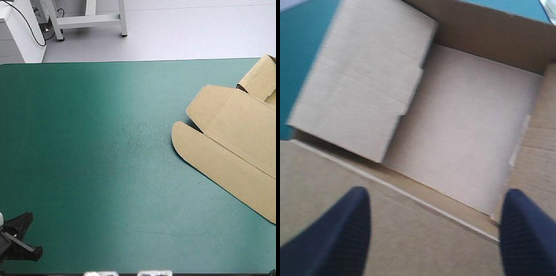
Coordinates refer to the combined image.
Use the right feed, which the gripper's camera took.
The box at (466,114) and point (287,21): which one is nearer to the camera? The box at (466,114)
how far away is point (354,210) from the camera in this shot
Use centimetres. 10.0 cm
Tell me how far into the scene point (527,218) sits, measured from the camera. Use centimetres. 9.5 cm
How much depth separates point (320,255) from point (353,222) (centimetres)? 2.1 cm
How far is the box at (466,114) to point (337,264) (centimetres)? 33.7 cm
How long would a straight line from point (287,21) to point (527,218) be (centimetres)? 52.5 cm
